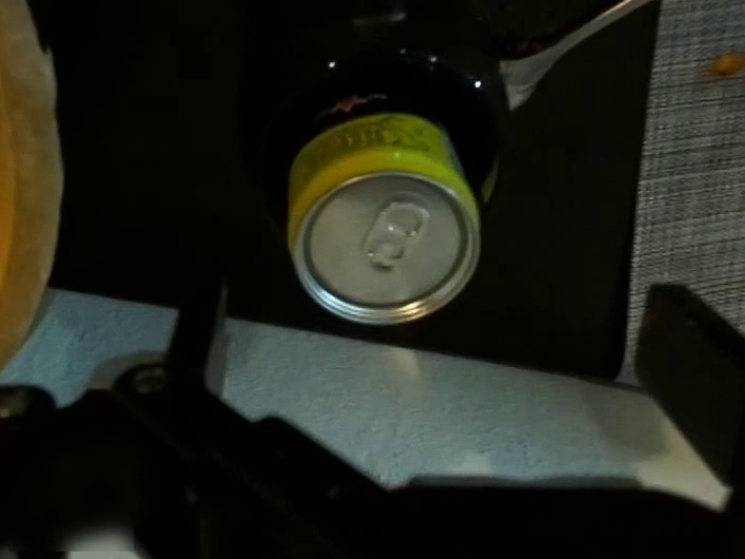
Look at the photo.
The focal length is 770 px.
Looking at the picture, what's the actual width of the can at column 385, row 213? 5.5 cm
